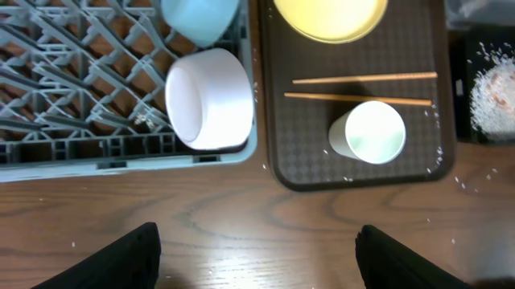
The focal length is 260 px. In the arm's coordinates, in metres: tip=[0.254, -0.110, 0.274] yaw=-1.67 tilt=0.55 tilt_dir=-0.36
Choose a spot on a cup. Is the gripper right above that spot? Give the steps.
Cup: at (367, 132)
Spot straight below the gripper: (228, 181)
Error right in the picture ≈ 0.162 m
Error up in the picture ≈ 0.063 m
Picture right, in the arm's axes = (cos(yaw), sin(yaw)) = (cos(-1.67), sin(-1.67)) = (-0.099, -0.995)
Picture up, in the arm's axes = (-sin(yaw), cos(yaw)) = (0.995, -0.099)
Move = error right × picture right + error up × picture up = 0.162 × (-0.099, -0.995) + 0.063 × (0.995, -0.099) = (0.047, -0.167) m
Target = tip + move = (0.254, -0.110) + (0.047, -0.167) = (0.301, -0.277) m
Distance to move = √(0.047² + (-0.167)²) = 0.173 m
Lined up (within 0.02 m)? 0.173 ≥ 0.02, so no
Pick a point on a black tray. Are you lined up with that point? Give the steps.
Black tray: at (403, 48)
Spot straight below the gripper: (228, 181)
Error right in the picture ≈ 0.275 m
Error up in the picture ≈ 0.212 m
Picture right, in the arm's axes = (cos(yaw), sin(yaw)) = (cos(-1.67), sin(-1.67)) = (-0.099, -0.995)
Picture up, in the arm's axes = (-sin(yaw), cos(yaw)) = (0.995, -0.099)
Move = error right × picture right + error up × picture up = 0.275 × (-0.099, -0.995) + 0.212 × (0.995, -0.099) = (0.184, -0.295) m
Target = tip + move = (0.254, -0.110) + (0.184, -0.295) = (0.438, -0.405) m
Distance to move = √(0.184² + (-0.295)²) = 0.348 m
Lined up (within 0.02 m)? 0.348 ≥ 0.02, so no
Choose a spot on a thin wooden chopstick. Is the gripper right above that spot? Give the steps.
Thin wooden chopstick: at (340, 97)
Spot straight below the gripper: (228, 181)
Error right in the picture ≈ 0.167 m
Error up in the picture ≈ 0.127 m
Picture right, in the arm's axes = (cos(yaw), sin(yaw)) = (cos(-1.67), sin(-1.67)) = (-0.099, -0.995)
Picture up, in the arm's axes = (-sin(yaw), cos(yaw)) = (0.995, -0.099)
Move = error right × picture right + error up × picture up = 0.167 × (-0.099, -0.995) + 0.127 × (0.995, -0.099) = (0.110, -0.179) m
Target = tip + move = (0.254, -0.110) + (0.110, -0.179) = (0.364, -0.289) m
Distance to move = √(0.110² + (-0.179)²) = 0.210 m
Lined up (within 0.02 m)? 0.210 ≥ 0.02, so no
